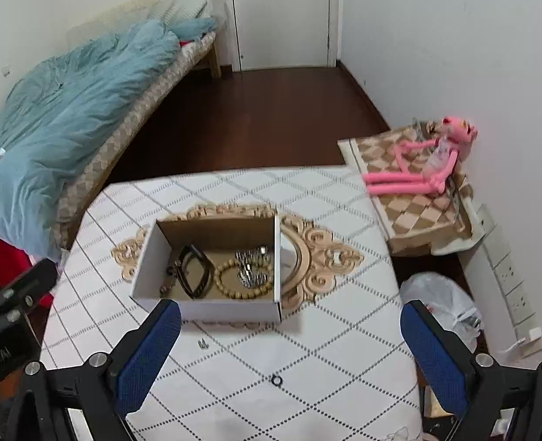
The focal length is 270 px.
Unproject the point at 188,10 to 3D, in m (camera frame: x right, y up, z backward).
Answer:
(-0.679, 1.633, -1.570)

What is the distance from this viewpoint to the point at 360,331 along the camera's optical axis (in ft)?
1.003

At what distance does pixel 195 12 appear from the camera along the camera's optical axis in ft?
5.173

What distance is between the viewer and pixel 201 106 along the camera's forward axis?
174.4 centimetres

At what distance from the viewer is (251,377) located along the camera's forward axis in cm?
28.2

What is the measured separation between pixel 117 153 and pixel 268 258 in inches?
25.60

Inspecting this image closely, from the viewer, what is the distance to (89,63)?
1304mm

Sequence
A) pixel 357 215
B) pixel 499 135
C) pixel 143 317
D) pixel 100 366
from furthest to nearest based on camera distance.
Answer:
pixel 499 135 → pixel 357 215 → pixel 143 317 → pixel 100 366

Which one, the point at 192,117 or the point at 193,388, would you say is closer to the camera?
the point at 193,388

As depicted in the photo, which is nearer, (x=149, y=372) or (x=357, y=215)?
(x=149, y=372)

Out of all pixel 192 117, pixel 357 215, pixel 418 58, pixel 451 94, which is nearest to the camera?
pixel 357 215

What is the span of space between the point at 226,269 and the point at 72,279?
0.299 metres

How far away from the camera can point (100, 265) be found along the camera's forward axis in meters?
0.401

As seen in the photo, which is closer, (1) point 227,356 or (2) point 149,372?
(2) point 149,372

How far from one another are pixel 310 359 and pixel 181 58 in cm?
148.7

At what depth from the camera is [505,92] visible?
42.5 cm

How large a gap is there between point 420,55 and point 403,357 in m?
1.069

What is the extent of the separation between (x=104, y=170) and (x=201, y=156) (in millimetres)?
698

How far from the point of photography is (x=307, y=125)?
145.9cm

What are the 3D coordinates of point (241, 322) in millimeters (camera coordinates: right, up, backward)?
(-39, -129, -327)

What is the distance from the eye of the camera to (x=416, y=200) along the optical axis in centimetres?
73.0

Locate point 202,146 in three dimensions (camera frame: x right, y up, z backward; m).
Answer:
(-0.377, 0.399, -1.400)

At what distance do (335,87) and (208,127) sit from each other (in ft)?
3.327
